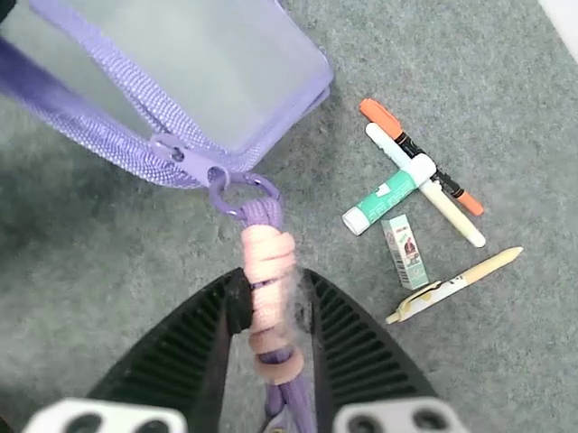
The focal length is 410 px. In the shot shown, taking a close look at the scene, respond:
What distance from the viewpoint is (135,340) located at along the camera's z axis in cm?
27.5

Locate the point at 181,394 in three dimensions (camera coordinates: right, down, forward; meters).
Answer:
(-0.023, 0.035, 0.081)

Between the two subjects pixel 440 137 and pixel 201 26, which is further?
pixel 440 137

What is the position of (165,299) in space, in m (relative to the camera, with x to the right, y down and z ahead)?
(-0.092, 0.058, 0.283)

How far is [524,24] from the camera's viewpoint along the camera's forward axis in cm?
38.9

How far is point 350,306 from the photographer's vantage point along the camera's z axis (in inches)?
4.50

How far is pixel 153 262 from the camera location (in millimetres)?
284

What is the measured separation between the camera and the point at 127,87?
0.154 metres

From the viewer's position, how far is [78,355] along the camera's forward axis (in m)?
0.266

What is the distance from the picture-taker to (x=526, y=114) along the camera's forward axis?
377 millimetres

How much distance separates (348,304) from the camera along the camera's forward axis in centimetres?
11.5

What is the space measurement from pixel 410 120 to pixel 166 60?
0.201m

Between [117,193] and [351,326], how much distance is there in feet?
0.755

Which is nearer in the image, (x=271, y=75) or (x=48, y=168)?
(x=48, y=168)

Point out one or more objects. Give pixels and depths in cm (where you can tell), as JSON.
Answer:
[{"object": "white marker", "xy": [433, 193], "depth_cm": 33.6}, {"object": "orange pen", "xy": [409, 144], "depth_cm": 33.1}, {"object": "pink tassel", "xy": [269, 271], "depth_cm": 12.3}, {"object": "small box", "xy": [404, 252], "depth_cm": 31.8}, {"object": "zip slider", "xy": [172, 149]}, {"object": "green-and-white stick", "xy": [388, 193], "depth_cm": 30.9}]

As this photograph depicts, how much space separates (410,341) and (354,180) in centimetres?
13.5

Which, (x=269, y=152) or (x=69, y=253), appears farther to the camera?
(x=269, y=152)

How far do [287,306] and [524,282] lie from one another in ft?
1.017
